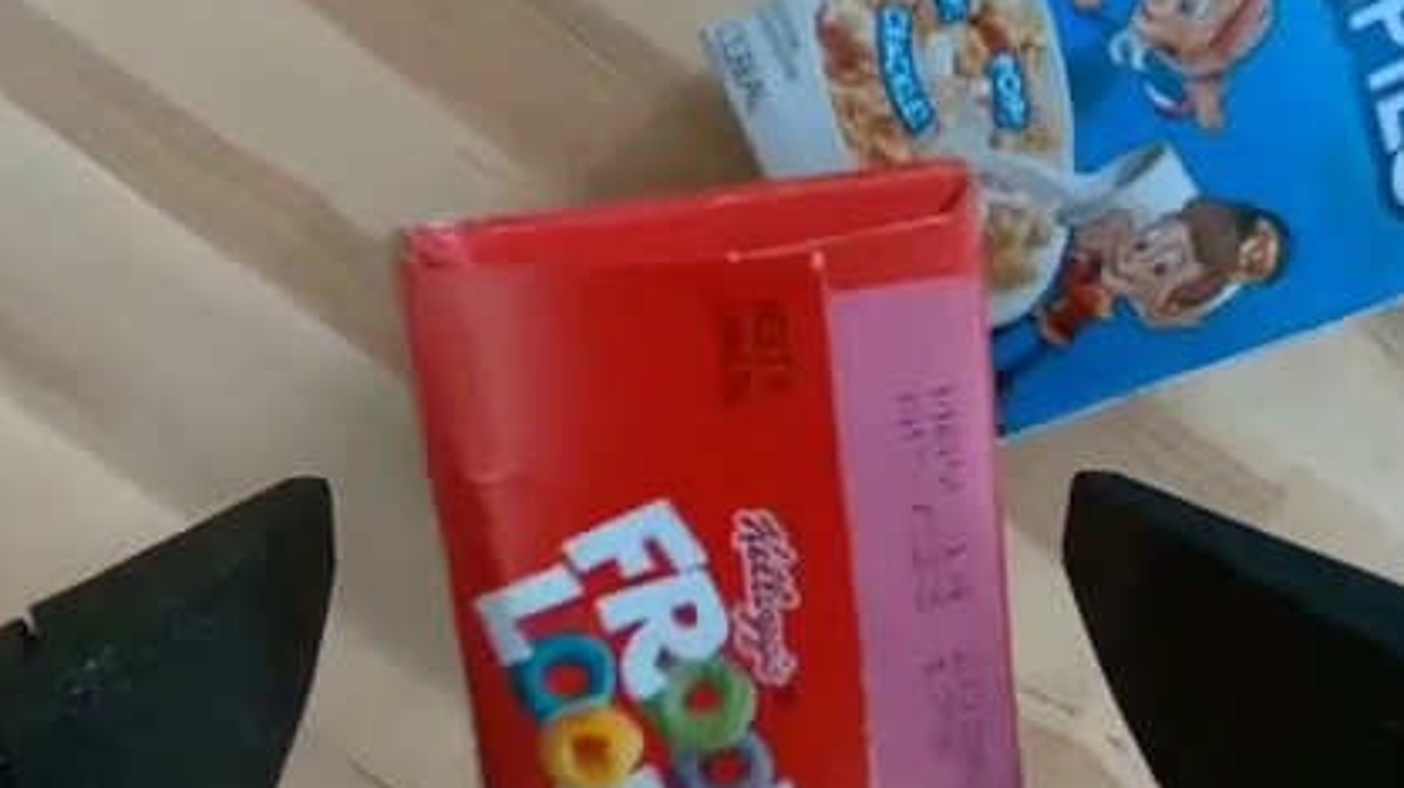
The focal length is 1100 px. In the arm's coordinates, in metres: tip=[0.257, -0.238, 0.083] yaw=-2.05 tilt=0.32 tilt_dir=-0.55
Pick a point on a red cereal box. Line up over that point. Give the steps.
Red cereal box: pixel (728, 564)
Where the gripper would land: (716, 519)
Offset right in the image ≈ -0.003 m
Offset up in the image ≈ 0.004 m
Image right, in the arm's axes = (cos(yaw), sin(yaw)) = (cos(-2.05), sin(-2.05)) = (-0.461, -0.887)
Image up, in the arm's axes = (-sin(yaw), cos(yaw)) = (0.887, -0.461)
Move = offset right × image right + offset up × image up = -0.003 × (-0.461, -0.887) + 0.004 × (0.887, -0.461) = (0.005, 0.001) m
Target = tip + move = (0.257, -0.238) + (0.005, 0.001) = (0.262, -0.237) m
Distance to move = √(0.005² + 0.001²) = 0.005 m
Lined up to begin with (within 0.02 m)? 0.005 < 0.02, so yes
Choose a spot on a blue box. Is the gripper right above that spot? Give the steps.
Blue box: pixel (1264, 28)
Where the gripper would land: (716, 519)
Offset right in the image ≈ 0.075 m
Offset up in the image ≈ 0.057 m
Image right, in the arm's axes = (cos(yaw), sin(yaw)) = (cos(-2.05), sin(-2.05)) = (-0.461, -0.887)
Image up, in the arm's axes = (-sin(yaw), cos(yaw)) = (0.887, -0.461)
Move = offset right × image right + offset up × image up = 0.075 × (-0.461, -0.887) + 0.057 × (0.887, -0.461) = (0.016, -0.093) m
Target = tip + move = (0.257, -0.238) + (0.016, -0.093) = (0.273, -0.331) m
Distance to move = √(0.016² + (-0.093)²) = 0.094 m
Lined up (within 0.02 m)? 0.094 ≥ 0.02, so no
